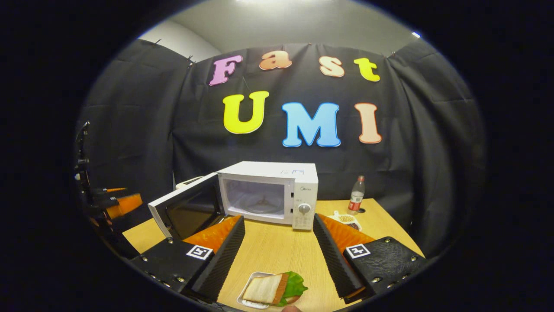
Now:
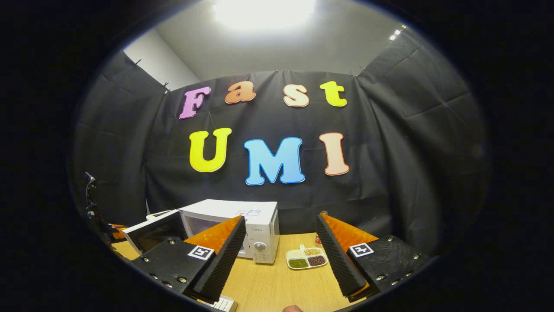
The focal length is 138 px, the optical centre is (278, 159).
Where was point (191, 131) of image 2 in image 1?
[224, 95]
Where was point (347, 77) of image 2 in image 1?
[379, 57]
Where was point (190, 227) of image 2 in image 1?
[226, 191]
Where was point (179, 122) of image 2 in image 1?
[209, 88]
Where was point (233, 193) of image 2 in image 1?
[269, 155]
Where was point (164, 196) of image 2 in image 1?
[194, 161]
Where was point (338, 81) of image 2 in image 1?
[371, 58]
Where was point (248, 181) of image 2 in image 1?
[285, 142]
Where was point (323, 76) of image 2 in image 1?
[355, 52]
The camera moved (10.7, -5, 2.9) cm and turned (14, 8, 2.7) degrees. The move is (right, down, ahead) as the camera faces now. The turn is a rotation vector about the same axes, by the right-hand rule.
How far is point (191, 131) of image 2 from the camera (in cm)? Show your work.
In image 1: (224, 95)
Lens distortion: too large to triangulate
Depth ≈ 83.6 cm
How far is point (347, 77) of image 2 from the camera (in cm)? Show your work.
In image 1: (379, 57)
Lens distortion: too large to triangulate
Depth ≈ 92.9 cm
